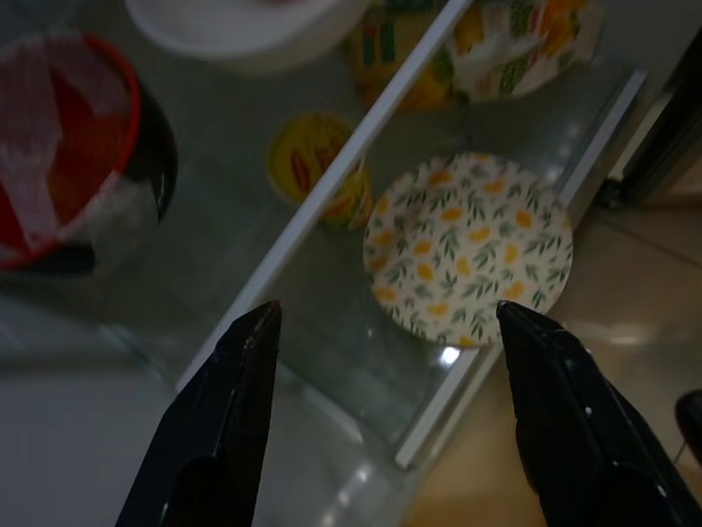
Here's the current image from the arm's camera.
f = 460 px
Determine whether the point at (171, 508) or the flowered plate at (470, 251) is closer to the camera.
It's the point at (171, 508).
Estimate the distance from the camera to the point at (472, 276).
Close to 27.4 centimeters.
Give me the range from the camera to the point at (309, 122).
29.5 centimeters.
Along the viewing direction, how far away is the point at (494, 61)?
Around 28.5 centimeters.
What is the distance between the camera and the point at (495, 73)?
29.1 centimeters or so.
